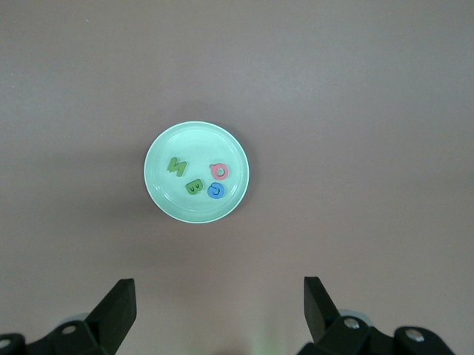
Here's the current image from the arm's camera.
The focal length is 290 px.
hmm, the mint green plate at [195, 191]... left of my hand or right? Answer: left
Report the distance the mint green plate lies ahead of the fingertips along the gripper's heading. Give it in centimeters. Number only. Answer: 40.4
